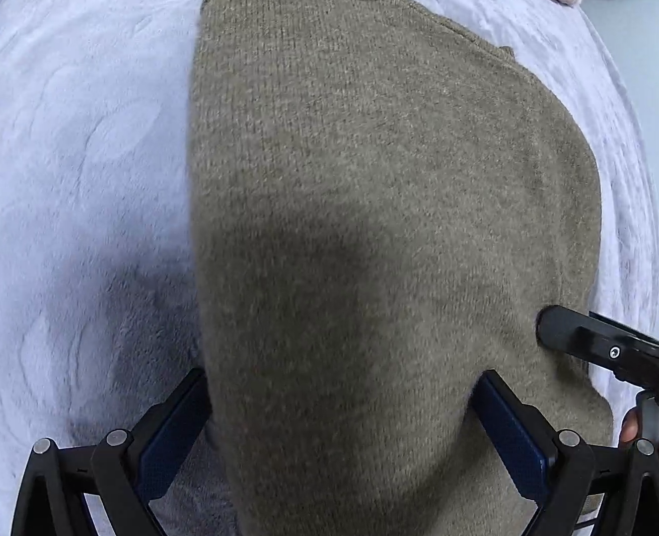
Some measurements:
Is the camera more than 3 cm away from point (118, 131)? Return a boolean.
true
Is the camera more than 4 cm away from point (398, 225)? Return a boolean.
true
Is the camera more than 4 cm away from point (290, 313)? Return a boolean.
true
